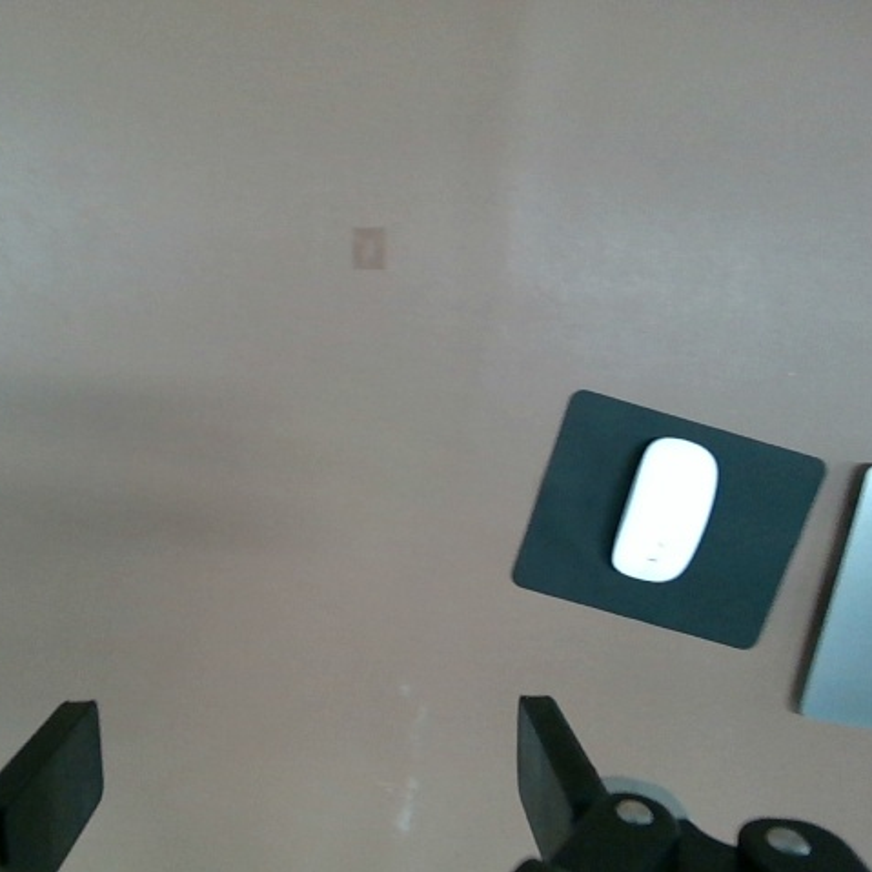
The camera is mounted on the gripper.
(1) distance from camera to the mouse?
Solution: Approximately 51.6 centimetres.
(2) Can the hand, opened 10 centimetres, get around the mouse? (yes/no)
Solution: yes
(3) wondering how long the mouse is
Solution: 10.9 centimetres end to end.
